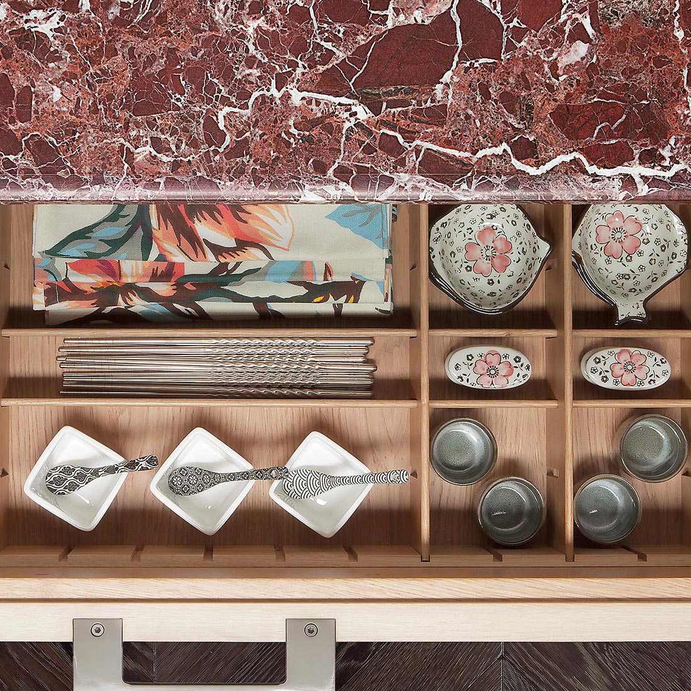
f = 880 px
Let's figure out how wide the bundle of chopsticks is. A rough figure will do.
Maybe 4 cm.
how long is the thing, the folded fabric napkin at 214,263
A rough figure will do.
That's around 25 cm.
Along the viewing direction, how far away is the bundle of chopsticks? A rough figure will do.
I'd say 65 cm.
